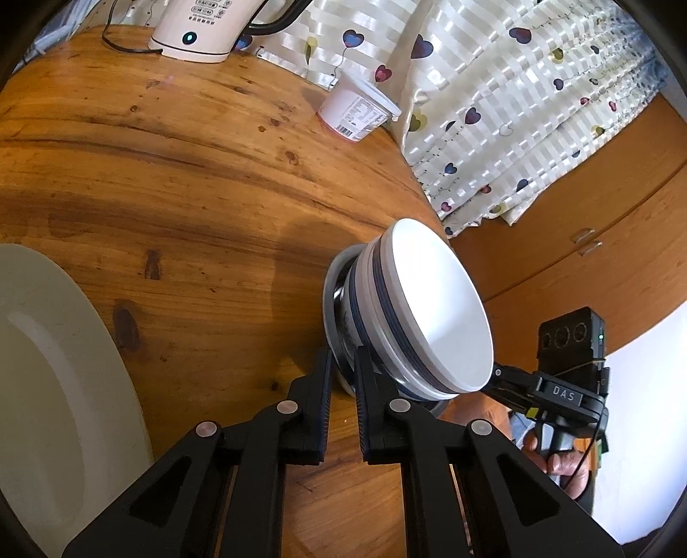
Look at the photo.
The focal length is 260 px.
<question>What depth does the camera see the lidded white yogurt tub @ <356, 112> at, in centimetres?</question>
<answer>32.1 centimeters</answer>
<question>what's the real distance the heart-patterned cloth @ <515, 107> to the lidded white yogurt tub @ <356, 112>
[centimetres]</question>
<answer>67.7 centimeters</answer>
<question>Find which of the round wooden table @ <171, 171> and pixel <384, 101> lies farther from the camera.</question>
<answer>Pixel <384, 101></answer>
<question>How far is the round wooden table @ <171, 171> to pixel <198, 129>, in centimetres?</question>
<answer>6.7 centimeters</answer>
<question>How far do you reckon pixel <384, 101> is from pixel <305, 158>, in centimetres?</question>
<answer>16.2 centimeters</answer>
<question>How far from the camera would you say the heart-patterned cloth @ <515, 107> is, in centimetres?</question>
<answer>56.1 centimeters</answer>
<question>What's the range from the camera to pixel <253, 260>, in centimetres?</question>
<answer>16.5 centimeters</answer>
